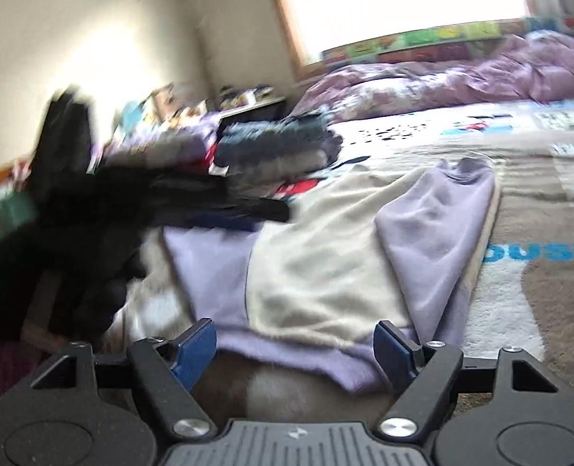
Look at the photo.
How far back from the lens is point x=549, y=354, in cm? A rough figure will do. 15 centimetres
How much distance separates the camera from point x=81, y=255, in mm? 203 millimetres
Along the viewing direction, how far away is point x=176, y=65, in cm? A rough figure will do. 222 centimetres
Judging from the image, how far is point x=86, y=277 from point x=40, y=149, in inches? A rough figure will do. 4 inches
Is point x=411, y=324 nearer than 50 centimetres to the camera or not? yes
